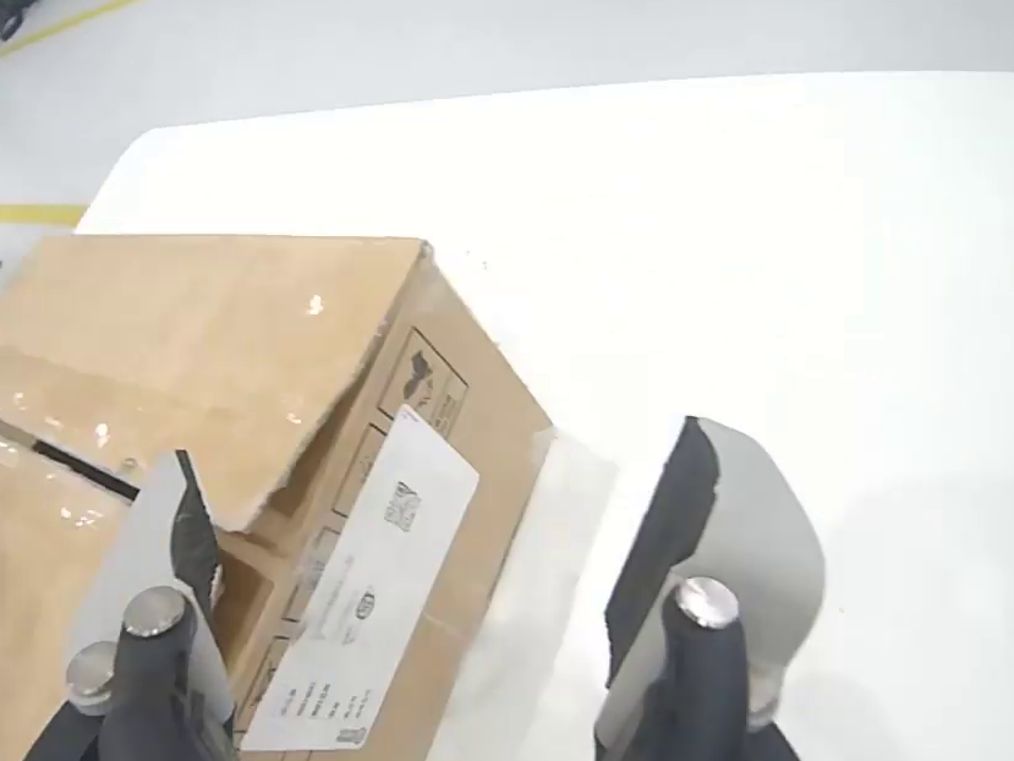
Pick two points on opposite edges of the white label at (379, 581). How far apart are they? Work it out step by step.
True size ≈ 12.7 cm
Endpoints: (299, 749), (446, 441)
Apparent size = √((446 - 299)² + (749 - 441)²) = 341 px
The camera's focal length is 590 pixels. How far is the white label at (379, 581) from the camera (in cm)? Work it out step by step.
Depth = focal length · true size / apparent size = 590 · 12.7 / 341 = 22.0 cm
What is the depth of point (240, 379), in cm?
22.0
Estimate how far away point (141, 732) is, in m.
0.071
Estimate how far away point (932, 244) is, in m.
0.276
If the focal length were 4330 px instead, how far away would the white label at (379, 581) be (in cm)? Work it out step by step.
Depth = focal length · true size / apparent size = 4330 · 12.7 / 341 = 161.3 cm
